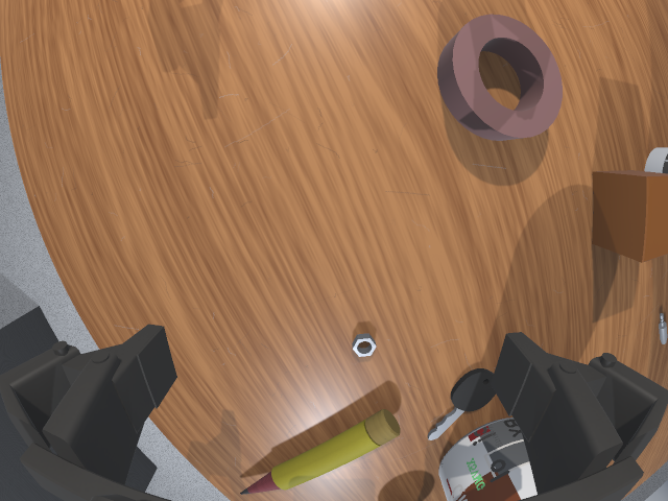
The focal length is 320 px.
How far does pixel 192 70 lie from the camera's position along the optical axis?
11.5 centimetres

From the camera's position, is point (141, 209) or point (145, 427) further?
point (145, 427)

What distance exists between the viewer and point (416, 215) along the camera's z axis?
0.433ft

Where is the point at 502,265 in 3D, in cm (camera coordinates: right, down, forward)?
(8.1, 0.7, 13.8)

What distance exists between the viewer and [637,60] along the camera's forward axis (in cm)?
10.7

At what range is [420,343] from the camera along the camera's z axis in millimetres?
147

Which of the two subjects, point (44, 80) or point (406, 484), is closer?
point (44, 80)

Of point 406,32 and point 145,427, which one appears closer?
point 406,32

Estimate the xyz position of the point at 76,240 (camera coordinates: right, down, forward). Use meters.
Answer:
(-0.140, -0.005, 0.133)

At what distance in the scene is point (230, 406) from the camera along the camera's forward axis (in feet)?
0.515

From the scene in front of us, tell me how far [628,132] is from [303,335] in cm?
21.8

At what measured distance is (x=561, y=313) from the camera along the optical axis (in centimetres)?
14.6

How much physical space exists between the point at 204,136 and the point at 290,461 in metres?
0.180

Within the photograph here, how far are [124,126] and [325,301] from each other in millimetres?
127

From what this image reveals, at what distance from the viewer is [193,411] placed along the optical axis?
159 mm

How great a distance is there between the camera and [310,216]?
13.2cm

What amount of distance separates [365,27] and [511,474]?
22.6 cm
